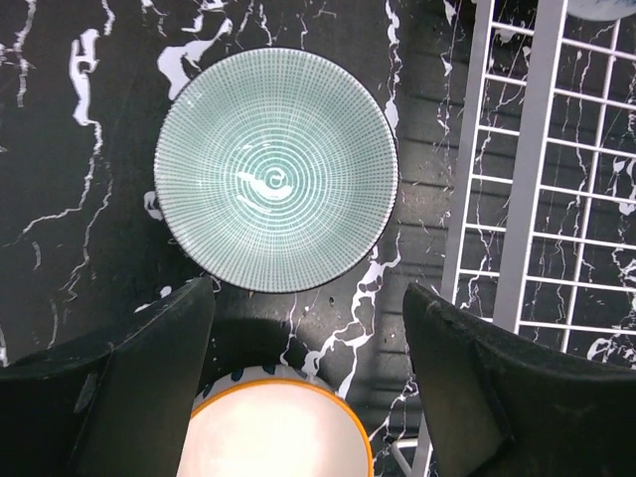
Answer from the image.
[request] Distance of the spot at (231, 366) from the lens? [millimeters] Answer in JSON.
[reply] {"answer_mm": 243}
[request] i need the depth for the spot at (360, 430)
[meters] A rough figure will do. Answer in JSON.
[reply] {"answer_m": 0.20}
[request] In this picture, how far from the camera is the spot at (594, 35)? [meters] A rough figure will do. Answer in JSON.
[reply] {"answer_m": 0.26}
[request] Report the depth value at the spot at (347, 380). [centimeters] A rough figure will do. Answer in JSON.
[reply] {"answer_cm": 26}
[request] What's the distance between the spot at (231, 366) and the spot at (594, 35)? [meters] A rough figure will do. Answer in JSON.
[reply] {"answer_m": 0.33}
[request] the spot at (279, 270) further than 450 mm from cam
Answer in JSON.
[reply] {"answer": false}
